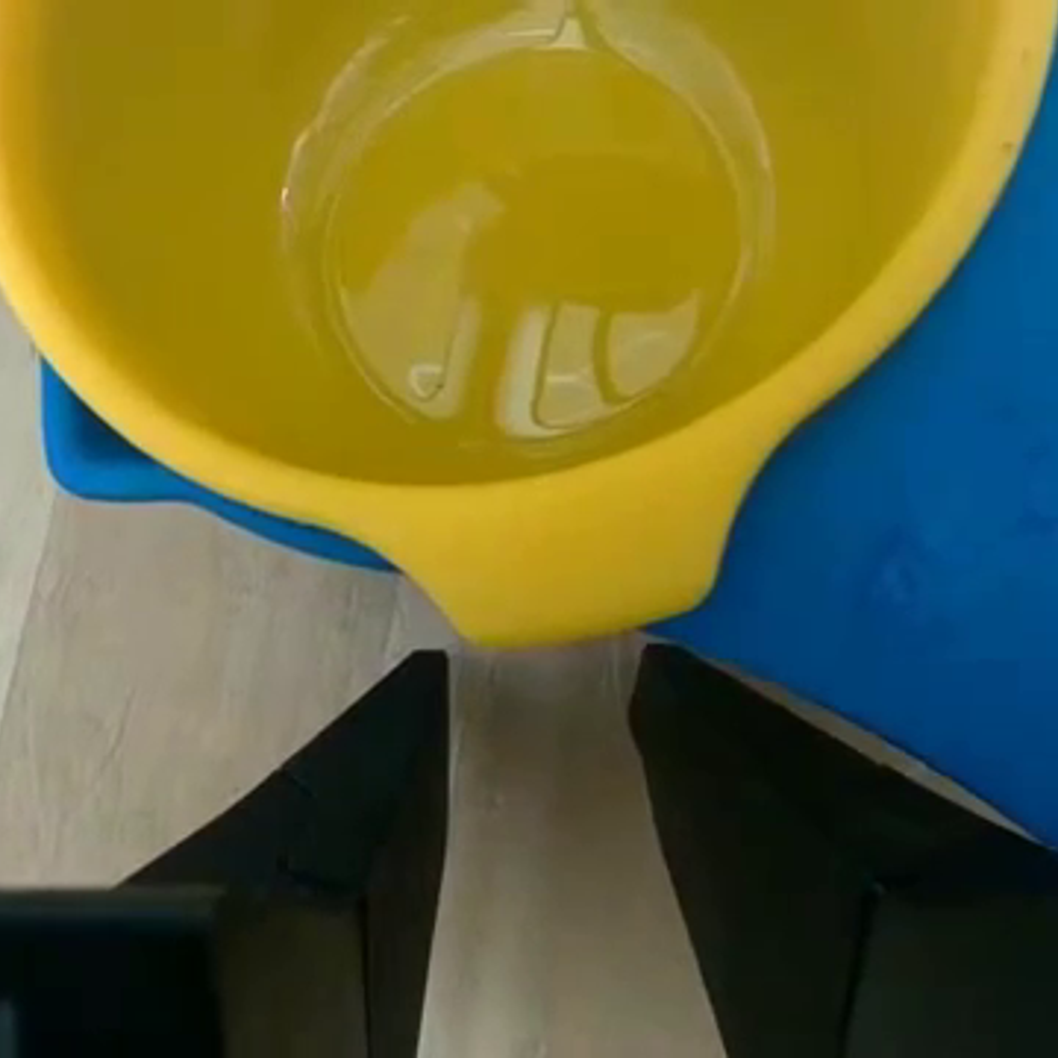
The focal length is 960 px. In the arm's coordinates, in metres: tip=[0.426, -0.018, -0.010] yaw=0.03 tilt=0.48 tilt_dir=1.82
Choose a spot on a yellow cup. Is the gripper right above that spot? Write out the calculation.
Yellow cup: at (454, 263)
Where the gripper would land: (554, 703)
Offset right in the picture ~ -0.011 m
Offset up in the picture ~ 0.048 m
Picture right, in the arm's axes = (cos(yaw), sin(yaw)) = (cos(0.03), sin(0.03)) = (1.000, 0.030)
Picture up, in the arm's axes = (-sin(yaw), cos(yaw)) = (-0.030, 1.000)
Move = offset right * picture right + offset up * picture up = -0.011 * (1.000, 0.030) + 0.048 * (-0.030, 1.000) = (-0.012, 0.048) m
Goal = tip + move = (0.426, -0.018) + (-0.012, 0.048) = (0.414, 0.030) m
Length of the move = sqrt((-0.012)**2 + 0.048**2) = 0.049 m
Lined up (within 0.02 m)? 0.049 >= 0.02, so no
